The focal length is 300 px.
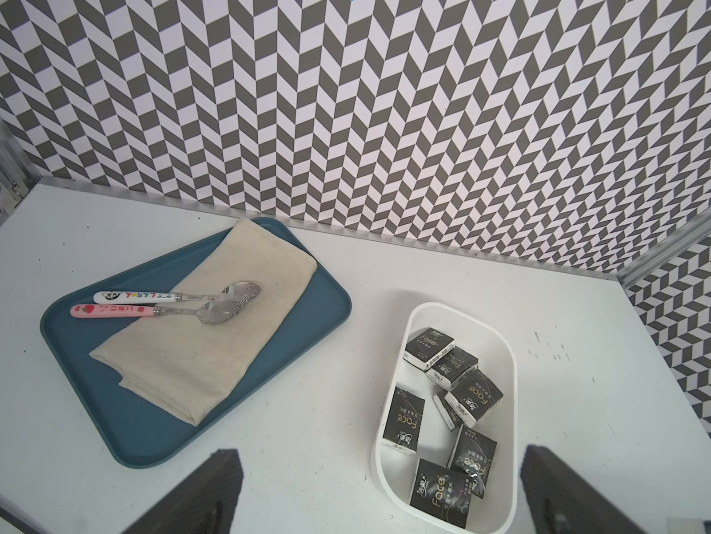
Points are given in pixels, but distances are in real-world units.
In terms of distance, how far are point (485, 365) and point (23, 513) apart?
53.2cm

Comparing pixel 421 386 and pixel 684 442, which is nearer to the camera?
pixel 421 386

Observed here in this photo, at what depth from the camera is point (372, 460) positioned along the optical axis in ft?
1.080

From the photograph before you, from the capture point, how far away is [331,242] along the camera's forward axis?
53.5 centimetres

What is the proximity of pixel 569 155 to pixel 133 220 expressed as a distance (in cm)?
68.9

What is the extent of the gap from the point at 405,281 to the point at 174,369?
1.215ft

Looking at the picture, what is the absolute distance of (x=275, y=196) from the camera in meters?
0.502

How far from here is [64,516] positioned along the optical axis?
266mm

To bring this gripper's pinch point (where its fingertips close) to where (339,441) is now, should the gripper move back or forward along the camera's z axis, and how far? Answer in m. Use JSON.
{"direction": "forward", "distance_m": 0.265}

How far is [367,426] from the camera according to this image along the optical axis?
37.8cm

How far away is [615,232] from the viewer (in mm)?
611

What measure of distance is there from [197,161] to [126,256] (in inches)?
6.40

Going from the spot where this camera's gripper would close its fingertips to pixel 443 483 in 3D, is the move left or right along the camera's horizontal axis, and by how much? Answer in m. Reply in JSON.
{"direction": "right", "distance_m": 0.101}

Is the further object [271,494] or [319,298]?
[319,298]

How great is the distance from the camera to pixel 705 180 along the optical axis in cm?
52.7

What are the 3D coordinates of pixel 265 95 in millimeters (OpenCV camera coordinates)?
(-115, -206, 389)

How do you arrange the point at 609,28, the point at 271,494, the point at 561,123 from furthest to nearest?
1. the point at 561,123
2. the point at 609,28
3. the point at 271,494

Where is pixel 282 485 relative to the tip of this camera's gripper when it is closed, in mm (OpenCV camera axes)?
(-81, 171, 225)

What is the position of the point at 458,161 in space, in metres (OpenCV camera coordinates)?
(0.164, -0.155, 0.475)

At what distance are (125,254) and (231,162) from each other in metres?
0.195

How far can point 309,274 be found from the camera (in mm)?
456

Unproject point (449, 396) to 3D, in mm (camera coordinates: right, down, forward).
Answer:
(127, 163, 395)

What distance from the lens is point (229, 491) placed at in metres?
0.088

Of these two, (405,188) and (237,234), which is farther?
(405,188)

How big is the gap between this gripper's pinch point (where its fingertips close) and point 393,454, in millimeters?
324

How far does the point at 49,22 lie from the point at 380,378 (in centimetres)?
54.4

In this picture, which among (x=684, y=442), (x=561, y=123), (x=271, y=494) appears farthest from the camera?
(x=684, y=442)
